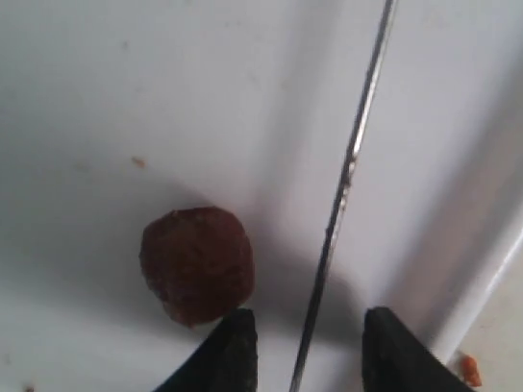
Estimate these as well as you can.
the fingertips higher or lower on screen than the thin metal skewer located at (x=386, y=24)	lower
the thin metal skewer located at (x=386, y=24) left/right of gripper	right
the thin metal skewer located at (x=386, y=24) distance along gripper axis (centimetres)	1.1
